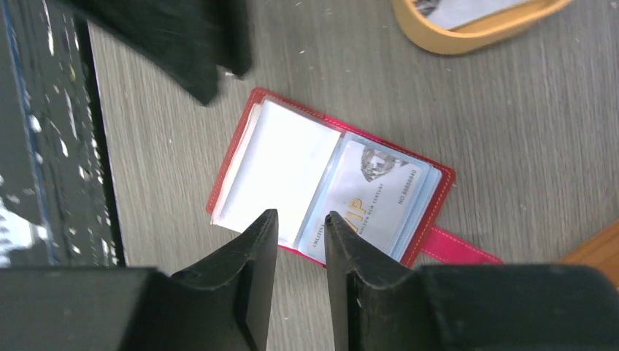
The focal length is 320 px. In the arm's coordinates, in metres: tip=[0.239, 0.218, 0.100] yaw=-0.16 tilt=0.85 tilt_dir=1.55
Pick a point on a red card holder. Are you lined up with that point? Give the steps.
Red card holder: pixel (444, 246)
Spot straight below the gripper: (317, 200)
Error right in the image ≈ 0.089 m
Error up in the image ≈ -0.033 m
Image right, in the arm's axes = (cos(yaw), sin(yaw)) = (cos(-0.16), sin(-0.16)) = (0.987, -0.159)
Image up, in the arm's axes = (-sin(yaw), cos(yaw)) = (0.159, 0.987)
Move = error right * image right + error up * image up = 0.089 * (0.987, -0.159) + (-0.033) * (0.159, 0.987) = (0.083, -0.047) m
New position = tip + move = (0.239, 0.218) + (0.083, -0.047) = (0.322, 0.171) m
Distance to move = sqrt(0.083^2 + (-0.047)^2) = 0.095 m
Lined up (within 0.02 m)? 0.095 >= 0.02, so no
